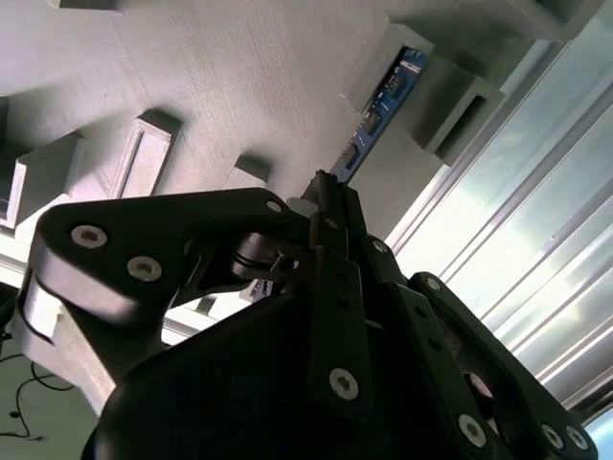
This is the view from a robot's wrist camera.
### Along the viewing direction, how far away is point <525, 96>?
17.7 cm.

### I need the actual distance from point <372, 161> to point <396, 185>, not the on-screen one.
1.8 cm.

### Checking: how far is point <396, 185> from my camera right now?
19.3 cm.

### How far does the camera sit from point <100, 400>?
6.6 cm.

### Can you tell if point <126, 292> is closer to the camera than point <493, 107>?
Yes.

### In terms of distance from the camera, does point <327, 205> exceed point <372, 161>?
No.

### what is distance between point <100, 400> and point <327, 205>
8.9 cm.

